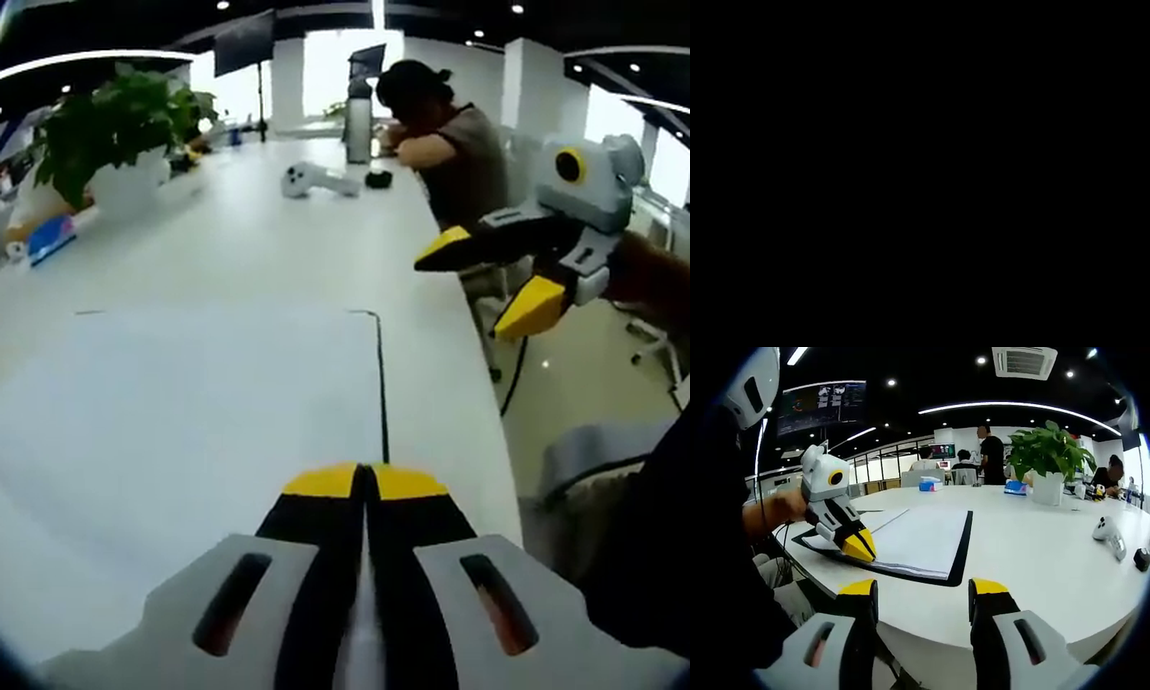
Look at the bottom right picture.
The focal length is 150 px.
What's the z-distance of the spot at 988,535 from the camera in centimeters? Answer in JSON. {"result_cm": 26.9}
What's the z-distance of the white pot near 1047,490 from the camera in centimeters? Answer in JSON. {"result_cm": 40.6}
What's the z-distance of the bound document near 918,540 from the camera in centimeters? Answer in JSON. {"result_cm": 26.8}
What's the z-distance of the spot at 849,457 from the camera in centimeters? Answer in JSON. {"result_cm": 536.4}
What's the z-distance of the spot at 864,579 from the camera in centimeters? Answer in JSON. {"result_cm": 17.8}
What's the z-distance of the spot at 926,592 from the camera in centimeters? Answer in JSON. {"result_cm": 15.1}
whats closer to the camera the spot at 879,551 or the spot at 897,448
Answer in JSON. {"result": "spot at 879,551"}
